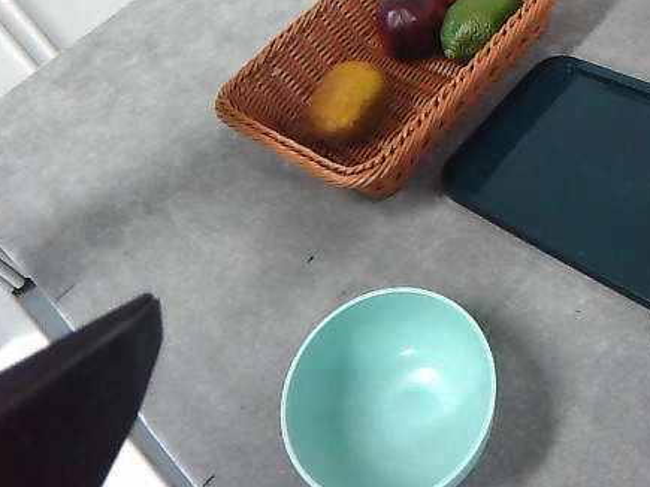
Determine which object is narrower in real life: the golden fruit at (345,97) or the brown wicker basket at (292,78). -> The golden fruit
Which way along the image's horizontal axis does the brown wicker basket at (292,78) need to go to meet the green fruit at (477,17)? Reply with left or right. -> Right
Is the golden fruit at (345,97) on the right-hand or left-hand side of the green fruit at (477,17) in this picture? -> Left
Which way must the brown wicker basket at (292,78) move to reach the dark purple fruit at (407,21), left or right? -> Right
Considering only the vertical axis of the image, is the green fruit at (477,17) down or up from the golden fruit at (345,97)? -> Up
